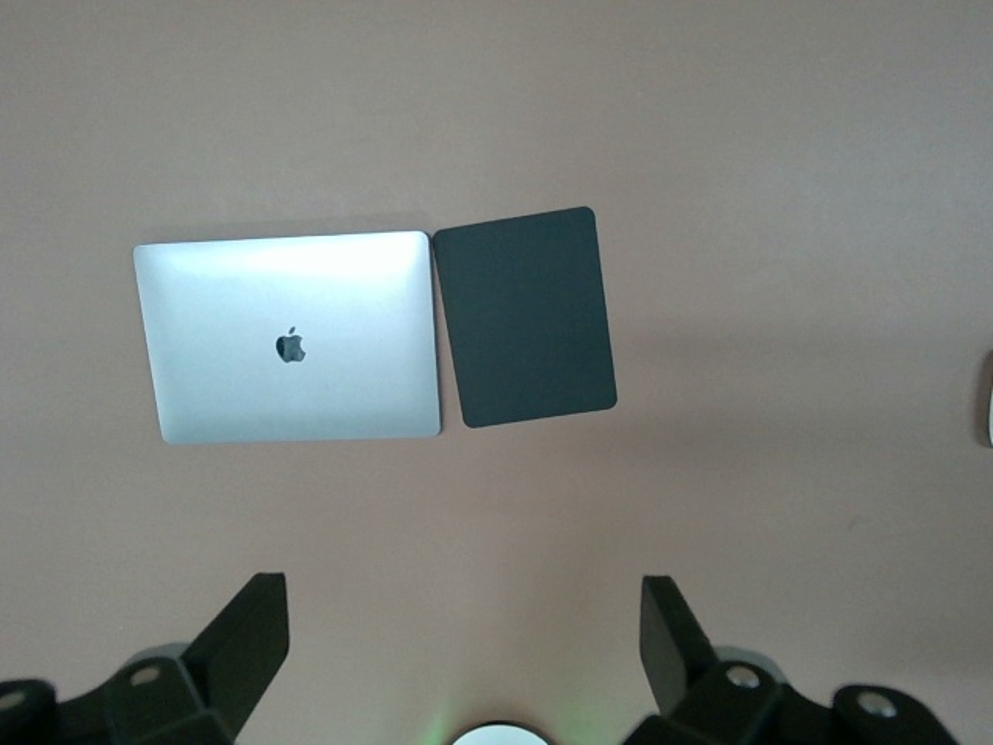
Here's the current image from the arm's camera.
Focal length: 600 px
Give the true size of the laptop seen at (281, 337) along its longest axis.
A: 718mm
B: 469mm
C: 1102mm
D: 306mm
D

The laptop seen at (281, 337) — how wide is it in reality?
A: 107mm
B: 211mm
B

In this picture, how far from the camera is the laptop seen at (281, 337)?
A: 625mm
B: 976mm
A

